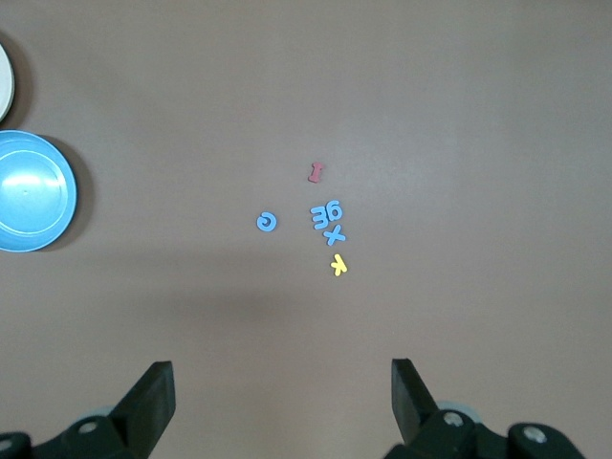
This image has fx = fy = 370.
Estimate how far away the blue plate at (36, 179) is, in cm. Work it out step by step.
Actual size ≈ 18.4 cm
Edges: (38, 136), (38, 249)
Apparent size = 249 - 136 = 113 px
Distance = focal length · actual size / apparent size = 370 · 18.4 / 113 = 60.2 cm
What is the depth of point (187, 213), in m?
0.62
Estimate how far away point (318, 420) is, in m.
0.65
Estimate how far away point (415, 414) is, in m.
0.12
